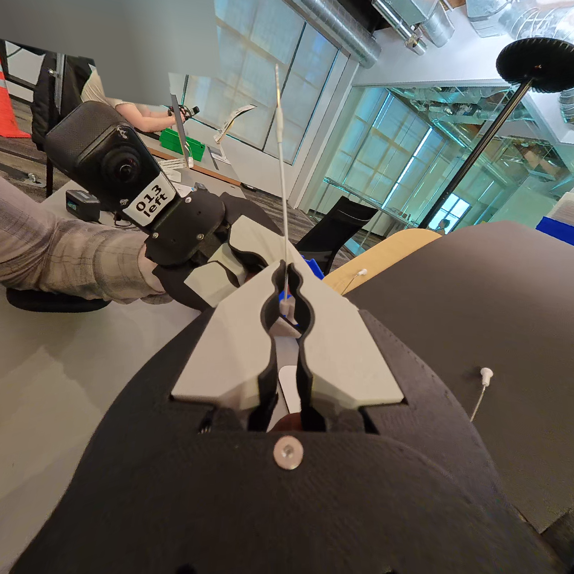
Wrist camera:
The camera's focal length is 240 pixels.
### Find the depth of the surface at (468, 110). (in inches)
159.3 in or so.

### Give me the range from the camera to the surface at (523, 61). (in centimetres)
I'd say 122.7 cm.

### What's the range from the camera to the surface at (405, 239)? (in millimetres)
Depth: 423 mm.

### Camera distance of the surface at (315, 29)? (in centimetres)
I'd say 407.2 cm.

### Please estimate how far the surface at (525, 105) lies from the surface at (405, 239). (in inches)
roughly 143.8 in

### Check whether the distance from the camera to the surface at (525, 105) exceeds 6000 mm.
no

